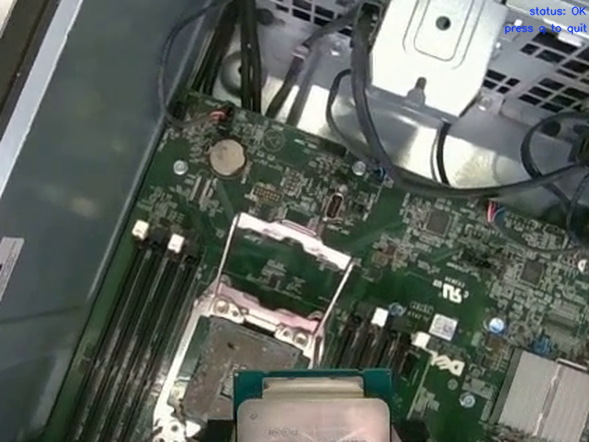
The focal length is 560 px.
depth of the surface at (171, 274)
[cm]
~30.6 centimeters
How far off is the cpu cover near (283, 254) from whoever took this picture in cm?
~31.0 centimeters
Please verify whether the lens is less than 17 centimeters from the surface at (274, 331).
No
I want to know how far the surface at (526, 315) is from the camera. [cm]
~30.7 centimeters
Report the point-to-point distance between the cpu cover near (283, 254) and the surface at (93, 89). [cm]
~14.0 centimeters
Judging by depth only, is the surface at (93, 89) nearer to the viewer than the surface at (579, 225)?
Yes
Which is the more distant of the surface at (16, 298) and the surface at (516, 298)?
The surface at (516, 298)
